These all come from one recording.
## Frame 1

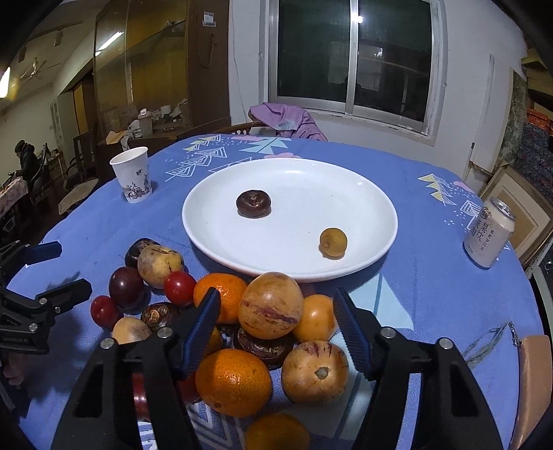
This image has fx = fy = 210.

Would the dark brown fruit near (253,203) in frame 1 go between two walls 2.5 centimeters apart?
no
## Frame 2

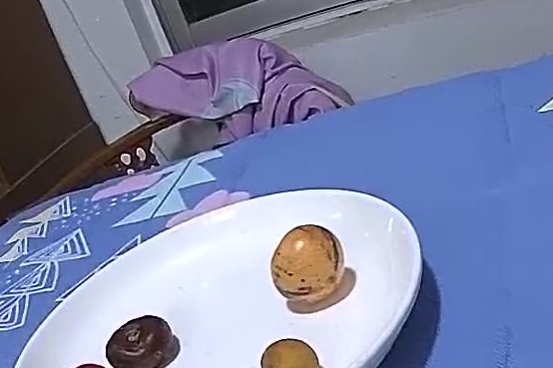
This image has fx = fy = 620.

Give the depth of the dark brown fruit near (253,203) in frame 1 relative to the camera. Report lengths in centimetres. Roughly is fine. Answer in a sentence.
By my estimate, the dark brown fruit near (253,203) in frame 1 is 25 centimeters from the camera.
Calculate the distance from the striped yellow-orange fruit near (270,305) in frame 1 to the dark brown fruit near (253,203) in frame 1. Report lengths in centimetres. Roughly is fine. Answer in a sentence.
Measured point to point, the striped yellow-orange fruit near (270,305) in frame 1 and the dark brown fruit near (253,203) in frame 1 are 16 centimeters apart.
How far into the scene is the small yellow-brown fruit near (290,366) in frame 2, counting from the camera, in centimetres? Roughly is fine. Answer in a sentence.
The small yellow-brown fruit near (290,366) in frame 2 lies at roughly 29 centimeters from the camera.
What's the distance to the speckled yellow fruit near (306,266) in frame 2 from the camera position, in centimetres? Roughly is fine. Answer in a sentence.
The range from the camera to the speckled yellow fruit near (306,266) in frame 2 is 34 centimeters.
